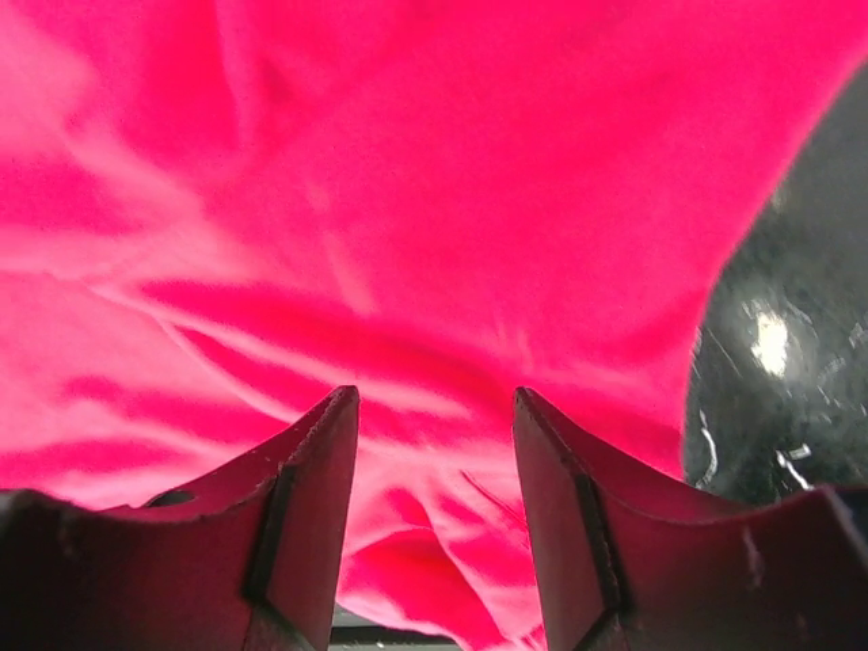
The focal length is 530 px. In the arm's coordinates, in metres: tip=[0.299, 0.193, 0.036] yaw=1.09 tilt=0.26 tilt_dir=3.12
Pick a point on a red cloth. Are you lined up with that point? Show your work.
Red cloth: at (438, 204)
Spot straight below the gripper: (443, 344)
Offset right in the image ≈ -0.001 m
Offset up in the image ≈ 0.047 m
Image right, in the arm's axes = (cos(yaw), sin(yaw)) = (cos(1.09), sin(1.09)) = (0.462, 0.887)
Image up, in the arm's axes = (-sin(yaw), cos(yaw)) = (-0.887, 0.462)
Move = offset right × image right + offset up × image up = -0.001 × (0.462, 0.887) + 0.047 × (-0.887, 0.462) = (-0.042, 0.021) m
Target = tip + move = (0.299, 0.193) + (-0.042, 0.021) = (0.257, 0.214) m
Distance to move = √((-0.042)² + 0.021²) = 0.047 m
Lined up (within 0.02 m)? 0.047 ≥ 0.02, so no
